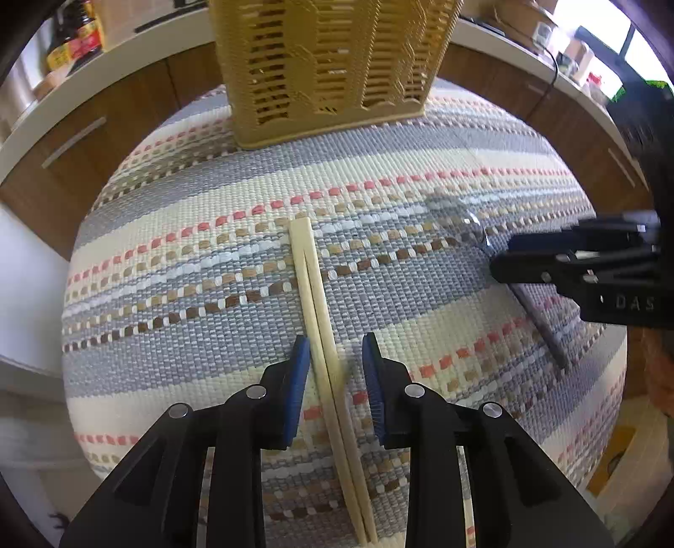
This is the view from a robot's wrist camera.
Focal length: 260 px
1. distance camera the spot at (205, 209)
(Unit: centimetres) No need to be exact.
16 cm
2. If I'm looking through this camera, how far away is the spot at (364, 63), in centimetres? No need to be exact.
14 cm
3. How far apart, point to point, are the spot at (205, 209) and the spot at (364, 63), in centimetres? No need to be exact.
16 cm
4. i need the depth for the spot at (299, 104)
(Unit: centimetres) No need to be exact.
16 cm
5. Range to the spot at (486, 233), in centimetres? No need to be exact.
17 cm
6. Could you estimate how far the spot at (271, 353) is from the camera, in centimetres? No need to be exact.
13 cm
